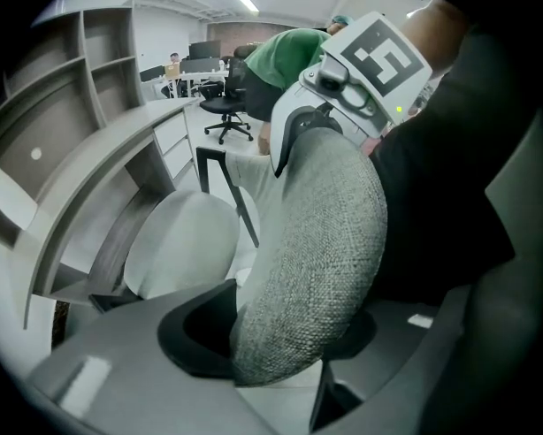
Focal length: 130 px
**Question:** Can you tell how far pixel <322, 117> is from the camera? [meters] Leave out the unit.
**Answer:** 0.126

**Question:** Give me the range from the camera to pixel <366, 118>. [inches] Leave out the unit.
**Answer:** 4.2

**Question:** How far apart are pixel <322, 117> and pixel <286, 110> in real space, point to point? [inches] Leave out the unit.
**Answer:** 1.6

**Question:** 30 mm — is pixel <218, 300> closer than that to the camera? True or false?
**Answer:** False.

